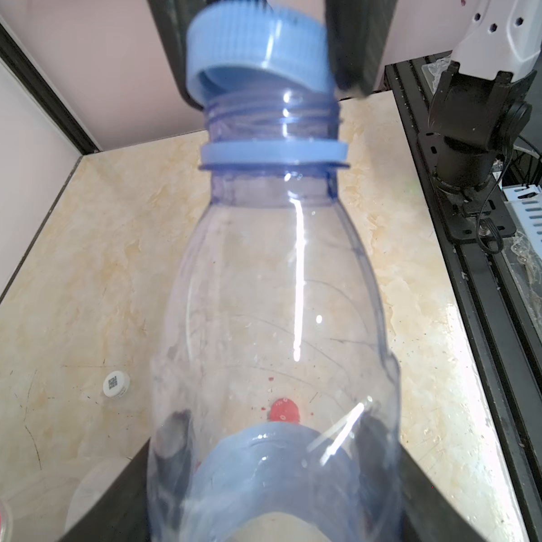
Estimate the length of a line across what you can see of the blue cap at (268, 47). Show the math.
Real size: about 2.7 cm
Edge pixels: (187, 55), (326, 42)
Size in the image = sqrt((326 - 187)^2 + (55 - 42)^2) = 140 px
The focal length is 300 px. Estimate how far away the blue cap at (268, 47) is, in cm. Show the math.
Distance from the camera = focal length * real size / size in the image = 300 * 2.7 / 140 = 5.8 cm
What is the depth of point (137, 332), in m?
0.422
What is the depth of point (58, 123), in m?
0.713
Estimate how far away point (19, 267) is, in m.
0.592
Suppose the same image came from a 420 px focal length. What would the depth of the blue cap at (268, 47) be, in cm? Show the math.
Distance from the camera = focal length * real size / size in the image = 420 * 2.7 / 140 = 8.1 cm
